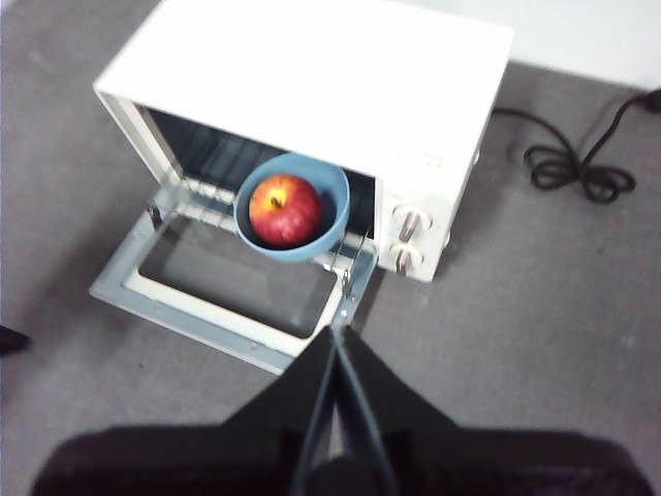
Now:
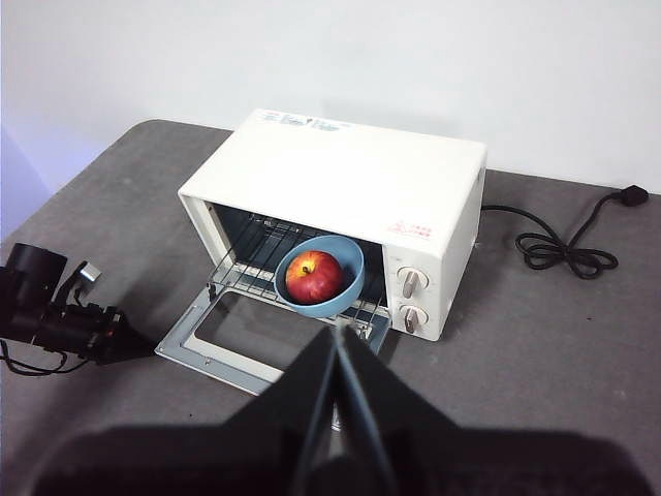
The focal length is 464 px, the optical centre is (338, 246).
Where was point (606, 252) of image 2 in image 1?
[624, 170]
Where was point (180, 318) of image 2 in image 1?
[117, 249]
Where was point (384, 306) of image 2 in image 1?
[370, 238]
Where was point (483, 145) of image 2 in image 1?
[512, 34]
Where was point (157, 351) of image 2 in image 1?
[93, 293]
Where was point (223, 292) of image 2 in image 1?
[171, 217]
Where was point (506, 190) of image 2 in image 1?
[514, 86]
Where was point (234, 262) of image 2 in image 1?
[182, 177]
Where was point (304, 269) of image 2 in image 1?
[272, 201]
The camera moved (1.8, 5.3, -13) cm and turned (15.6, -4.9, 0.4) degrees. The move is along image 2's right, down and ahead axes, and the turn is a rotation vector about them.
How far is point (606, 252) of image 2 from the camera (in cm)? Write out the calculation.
Same point in image 1: (624, 170)
Lens distortion: small
Without the rotation = (624, 170) rotated by (-15.6, 4.9, -0.4) degrees = (679, 294)
Shift in x = 679 - 606 = 73 px
Pixels from centre = 679 - 338 = 341 px
Depth = (focal length * move right - pixels from centre * move ahead) / shift = (464 * 1.8 - 341 * (-13)) / 73 = (835.2 - (-4433)) / 73 = 5268.2 / 73 = 72.2 cm
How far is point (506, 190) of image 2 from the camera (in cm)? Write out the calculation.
Same point in image 1: (514, 86)
Lens distortion: small
Without the rotation = (514, 86) rotated by (-15.6, 4.9, -0.4) degrees = (549, 214)
Shift in x = 549 - 506 = 43 px
Pixels from centre = 549 - 338 = 211 px
Depth = (focal length * move right - pixels from centre * move ahead) / shift = (464 * 1.8 - 211 * (-13)) / 43 = (835.2 - (-2743)) / 43 = 3578.2 / 43 = 83.2 cm
